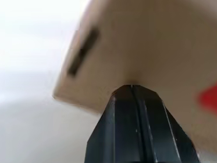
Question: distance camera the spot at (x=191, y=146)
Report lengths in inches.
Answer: From where the picture was taken, the spot at (x=191, y=146) is about 2.5 inches away.

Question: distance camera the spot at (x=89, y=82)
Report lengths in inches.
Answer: From where the picture was taken, the spot at (x=89, y=82) is about 3.5 inches away.

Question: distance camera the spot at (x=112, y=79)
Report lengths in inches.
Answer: From where the picture was taken, the spot at (x=112, y=79) is about 3.5 inches away.

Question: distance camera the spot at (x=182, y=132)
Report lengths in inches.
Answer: From where the picture was taken, the spot at (x=182, y=132) is about 2.6 inches away.

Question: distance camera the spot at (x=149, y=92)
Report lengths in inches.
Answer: From where the picture was taken, the spot at (x=149, y=92) is about 3.0 inches away.

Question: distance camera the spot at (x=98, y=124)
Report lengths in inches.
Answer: From where the picture was taken, the spot at (x=98, y=124) is about 2.8 inches away.

